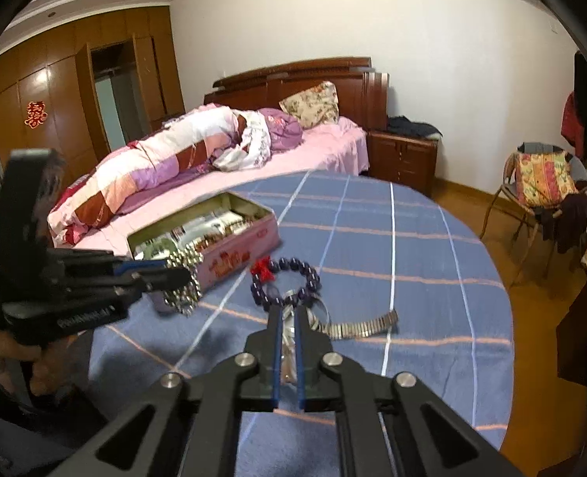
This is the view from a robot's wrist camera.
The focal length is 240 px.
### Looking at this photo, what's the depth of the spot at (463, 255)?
268 millimeters

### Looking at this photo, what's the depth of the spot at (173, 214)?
354 millimeters

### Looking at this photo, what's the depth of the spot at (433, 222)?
335 millimeters

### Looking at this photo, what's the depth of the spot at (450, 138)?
1504 millimeters

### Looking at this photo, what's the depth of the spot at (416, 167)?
1462 millimeters

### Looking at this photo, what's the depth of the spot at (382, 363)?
177 millimeters

